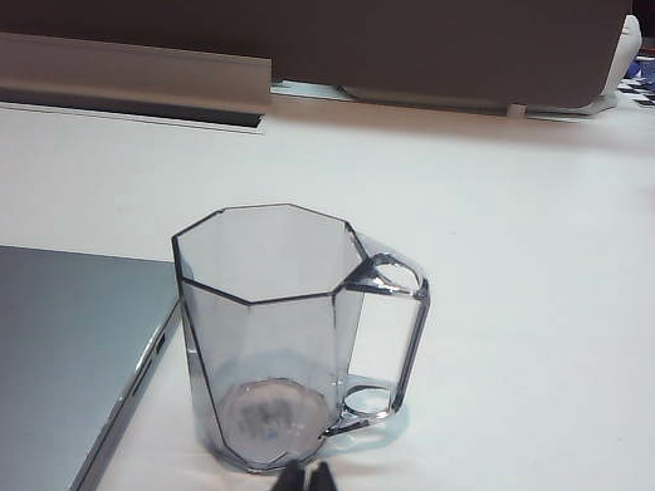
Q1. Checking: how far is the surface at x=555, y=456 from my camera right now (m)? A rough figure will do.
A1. 0.27 m

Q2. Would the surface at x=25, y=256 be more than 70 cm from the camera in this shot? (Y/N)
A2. N

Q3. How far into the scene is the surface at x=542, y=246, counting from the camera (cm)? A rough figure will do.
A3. 46 cm

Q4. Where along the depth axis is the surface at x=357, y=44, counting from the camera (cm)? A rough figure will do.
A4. 71 cm

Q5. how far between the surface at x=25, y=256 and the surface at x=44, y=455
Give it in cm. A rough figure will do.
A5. 16 cm

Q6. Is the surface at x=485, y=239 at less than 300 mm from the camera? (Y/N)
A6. N

